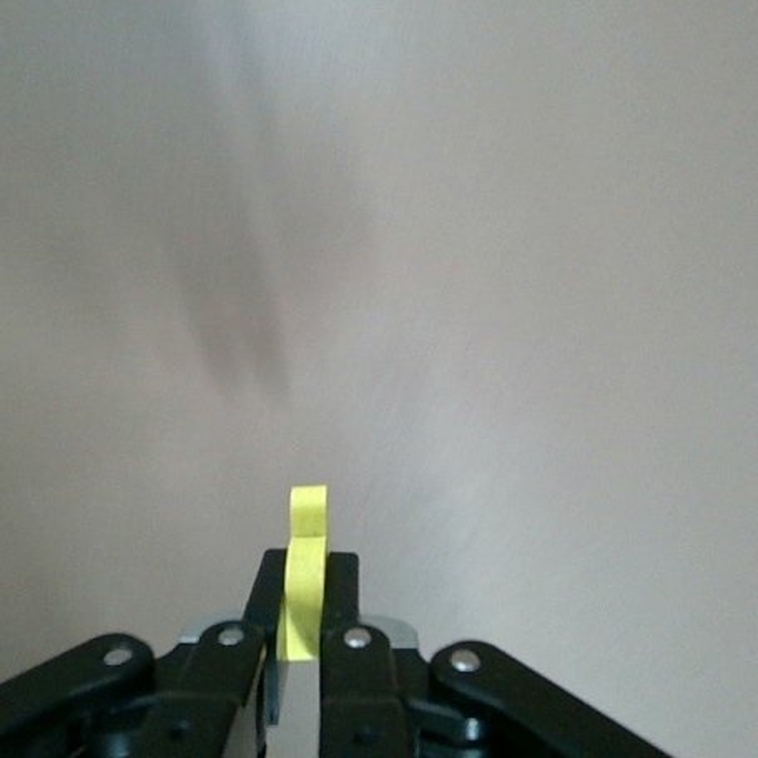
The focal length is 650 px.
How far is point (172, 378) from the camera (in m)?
0.228
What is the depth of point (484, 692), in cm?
10.3
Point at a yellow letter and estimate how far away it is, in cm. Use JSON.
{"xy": [301, 585], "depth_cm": 13.9}
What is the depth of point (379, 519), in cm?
24.7
